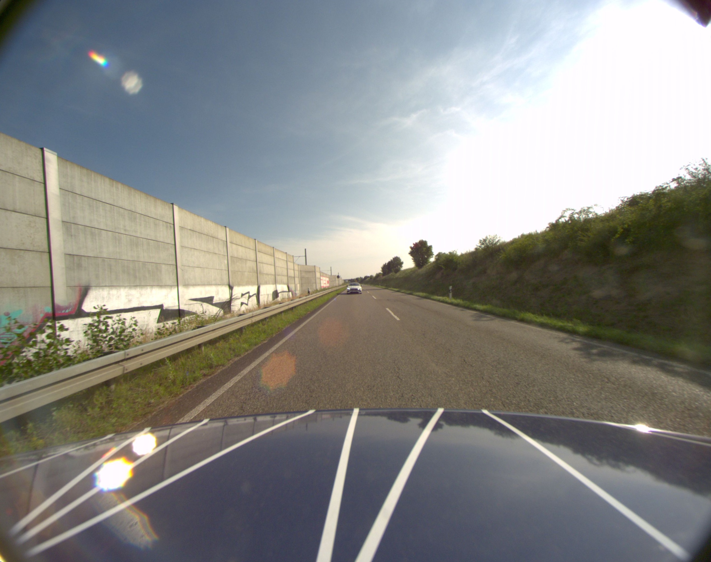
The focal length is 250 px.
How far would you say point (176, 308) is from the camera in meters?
12.2

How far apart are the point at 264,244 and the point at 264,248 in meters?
0.44

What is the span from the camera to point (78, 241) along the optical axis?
809cm

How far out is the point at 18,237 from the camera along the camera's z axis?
6625mm

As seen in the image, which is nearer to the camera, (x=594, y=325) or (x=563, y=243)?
(x=594, y=325)

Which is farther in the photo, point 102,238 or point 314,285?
point 314,285

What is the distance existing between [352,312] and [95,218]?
35.1 ft

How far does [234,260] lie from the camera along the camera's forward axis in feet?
59.9

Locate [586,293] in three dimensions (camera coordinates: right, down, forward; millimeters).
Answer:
(9395, 388, 10230)

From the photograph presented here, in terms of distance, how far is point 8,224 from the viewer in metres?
6.47

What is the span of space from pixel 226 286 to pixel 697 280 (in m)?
21.3

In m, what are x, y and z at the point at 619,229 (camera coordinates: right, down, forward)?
(11.56, -2.40, 11.00)

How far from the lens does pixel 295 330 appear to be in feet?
28.9

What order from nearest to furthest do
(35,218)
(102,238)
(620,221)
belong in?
(35,218) → (102,238) → (620,221)

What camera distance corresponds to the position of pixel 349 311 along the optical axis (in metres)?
13.5

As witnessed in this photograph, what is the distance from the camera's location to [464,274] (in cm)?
2538

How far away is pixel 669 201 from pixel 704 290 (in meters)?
3.97

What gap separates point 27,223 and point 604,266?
2038 cm

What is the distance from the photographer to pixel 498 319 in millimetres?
9326

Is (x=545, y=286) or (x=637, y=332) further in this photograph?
(x=545, y=286)

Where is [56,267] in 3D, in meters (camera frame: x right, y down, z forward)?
(-8.90, -0.49, 7.40)

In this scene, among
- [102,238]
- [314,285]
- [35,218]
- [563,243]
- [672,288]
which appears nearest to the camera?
[35,218]

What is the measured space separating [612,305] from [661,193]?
4481 mm
